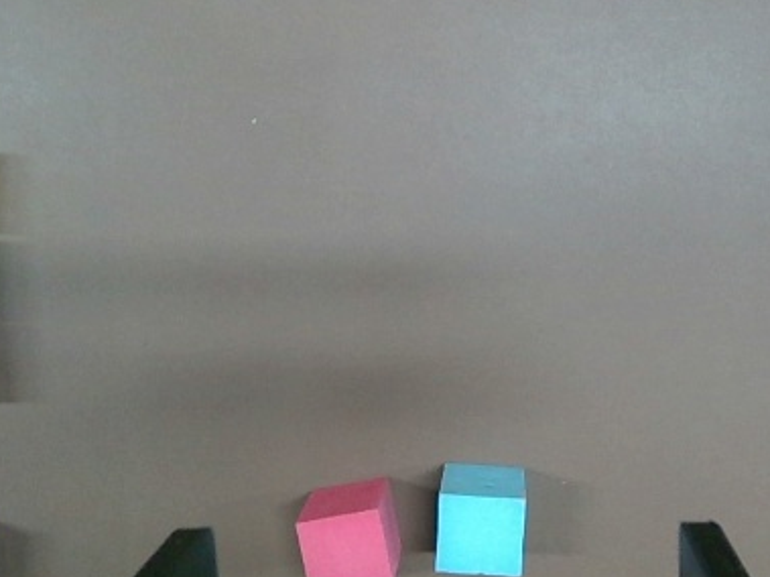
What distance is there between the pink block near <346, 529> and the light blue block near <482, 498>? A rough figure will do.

10 cm.

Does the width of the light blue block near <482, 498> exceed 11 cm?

Nope.

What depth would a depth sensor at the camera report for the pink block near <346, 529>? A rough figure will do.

55 cm.

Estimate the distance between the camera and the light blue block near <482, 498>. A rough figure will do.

55 cm.

